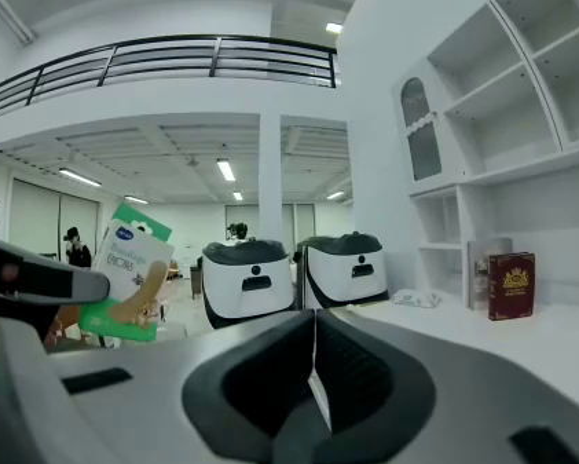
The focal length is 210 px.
Question: Find which of the box near column 127, row 274 and the point at column 374, row 219 lies farther from the camera.
Answer: the point at column 374, row 219

Question: Which one is deeper in the image, the point at column 488, row 296 or the point at column 475, row 218?
Answer: the point at column 475, row 218

Question: Distance of the point at column 125, row 282 from the lens (centimeters)?
Answer: 18.8 cm

Question: For the log: distance between the box near column 127, row 274 and the point at column 488, row 296 (centimeters)?
Answer: 93.7 cm

Question: What depth would a depth sensor at the camera report for the point at column 211, row 125 (centimeters)?
Answer: 257.1 cm

Question: Which sits further from the lens, the point at column 477, row 209 or the point at column 136, row 141?
Answer: the point at column 136, row 141

